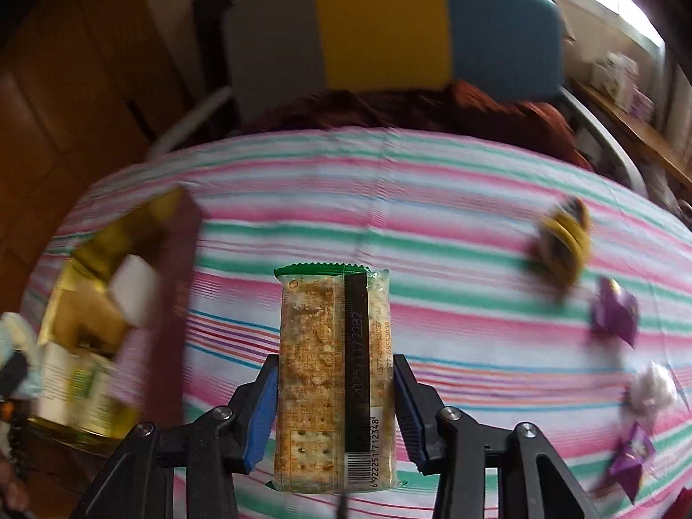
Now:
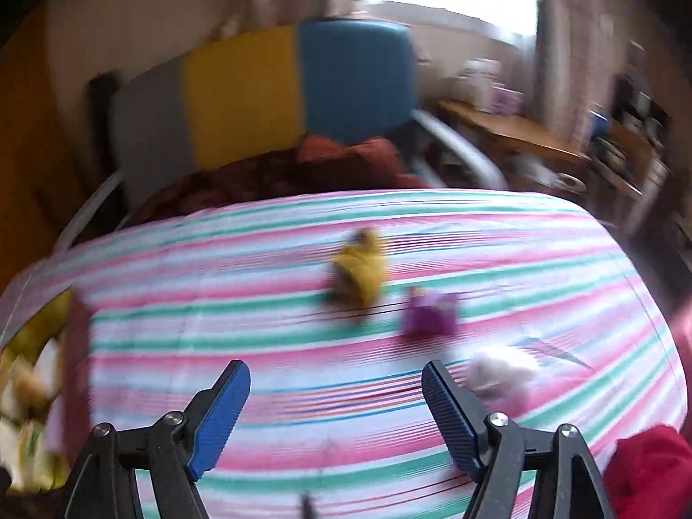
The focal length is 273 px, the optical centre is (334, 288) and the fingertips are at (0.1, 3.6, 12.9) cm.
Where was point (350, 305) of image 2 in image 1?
[549, 281]
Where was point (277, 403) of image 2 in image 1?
[473, 380]
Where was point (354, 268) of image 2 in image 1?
[568, 241]
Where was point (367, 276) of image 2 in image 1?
[578, 254]
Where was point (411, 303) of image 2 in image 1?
[604, 297]
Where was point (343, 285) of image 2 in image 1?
[550, 256]
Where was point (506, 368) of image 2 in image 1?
[661, 390]
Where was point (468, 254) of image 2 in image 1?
[635, 259]
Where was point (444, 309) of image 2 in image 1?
[632, 313]
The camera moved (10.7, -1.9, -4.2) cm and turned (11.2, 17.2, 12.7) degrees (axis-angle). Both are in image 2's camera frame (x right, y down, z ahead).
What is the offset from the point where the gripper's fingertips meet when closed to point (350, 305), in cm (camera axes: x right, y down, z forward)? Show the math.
Same point in image 1: (549, 281)
Lens distortion: too large to triangulate
Depth by eye ≈ 27.3 cm
Right of the camera = (x - centre x) × depth / focal length = (350 - 334) × 27.3 / 273 = 1.6 cm
Down from the camera = (y - centre y) × depth / focal length = (305 - 288) × 27.3 / 273 = 1.7 cm
From the fingertips = (right, down, depth) - fingertips = (1.6, 1.7, 27.3) - (0.1, 3.6, 12.9) = (1.5, -1.9, 14.4) cm
Between the fingers? no
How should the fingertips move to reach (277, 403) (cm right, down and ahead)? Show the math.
Same point in image 1: (473, 380)
Lens distortion: too large to triangulate
Depth by eye ≈ 21.0 cm
Right of the camera ≈ -4.8 cm
Down from the camera ≈ 9.5 cm
From the fingertips = (right, down, depth) - fingertips = (-4.8, 9.5, 21.0) - (0.1, 3.6, 12.9) = (-4.9, 5.9, 8.1) cm
Between the fingers? no
